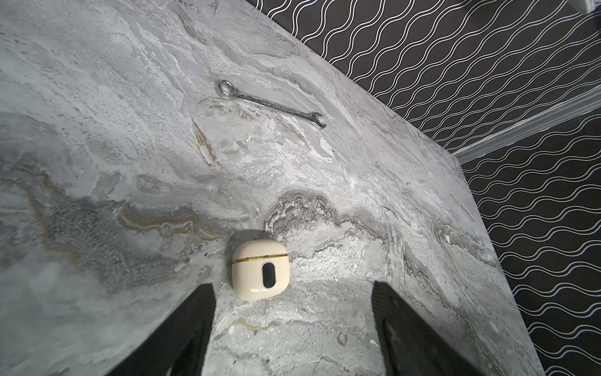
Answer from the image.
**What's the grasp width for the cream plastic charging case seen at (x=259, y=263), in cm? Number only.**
5.2

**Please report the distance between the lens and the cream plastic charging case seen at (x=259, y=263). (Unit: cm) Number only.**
18.2

